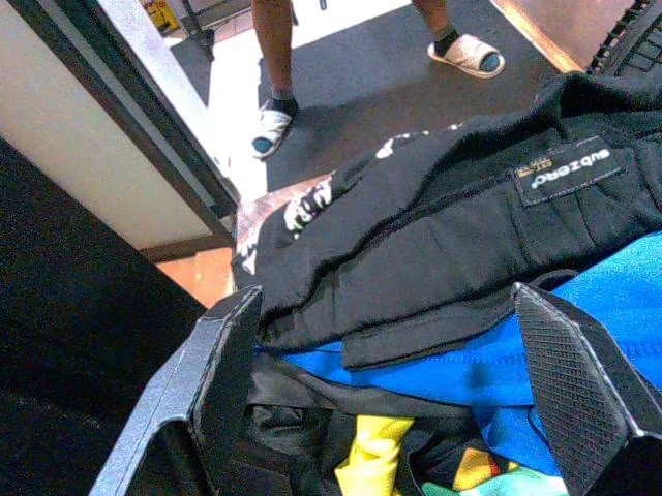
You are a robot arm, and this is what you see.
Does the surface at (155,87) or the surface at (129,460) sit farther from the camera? the surface at (155,87)
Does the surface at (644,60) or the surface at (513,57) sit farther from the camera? the surface at (513,57)
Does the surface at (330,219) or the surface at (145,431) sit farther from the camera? the surface at (330,219)
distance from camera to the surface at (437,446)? 21.0 cm
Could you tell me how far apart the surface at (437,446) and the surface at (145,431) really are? 18.1 cm
